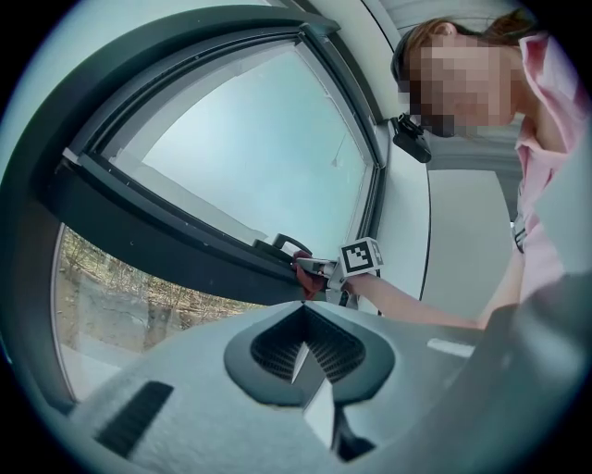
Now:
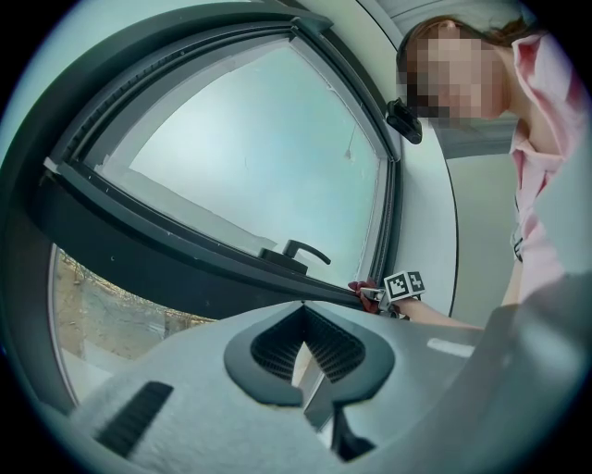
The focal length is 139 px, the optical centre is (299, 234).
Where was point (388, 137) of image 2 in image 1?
[375, 144]
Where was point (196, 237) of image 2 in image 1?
[205, 227]
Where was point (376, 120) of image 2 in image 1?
[366, 128]
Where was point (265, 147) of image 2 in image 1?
[262, 151]
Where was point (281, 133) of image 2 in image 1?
[278, 139]
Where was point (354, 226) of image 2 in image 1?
[336, 225]
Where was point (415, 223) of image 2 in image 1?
[392, 226]
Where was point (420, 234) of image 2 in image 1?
[395, 236]
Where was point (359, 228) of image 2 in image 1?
[340, 227]
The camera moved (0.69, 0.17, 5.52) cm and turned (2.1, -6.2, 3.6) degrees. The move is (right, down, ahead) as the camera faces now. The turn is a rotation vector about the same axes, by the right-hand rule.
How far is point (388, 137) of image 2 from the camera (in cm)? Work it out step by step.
Same point in image 1: (375, 144)
Lens distortion: too large to triangulate
Depth ≈ 55.9 cm
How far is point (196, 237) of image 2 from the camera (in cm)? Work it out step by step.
Same point in image 1: (205, 227)
Lens distortion: too large to triangulate
Depth ≈ 15.7 cm
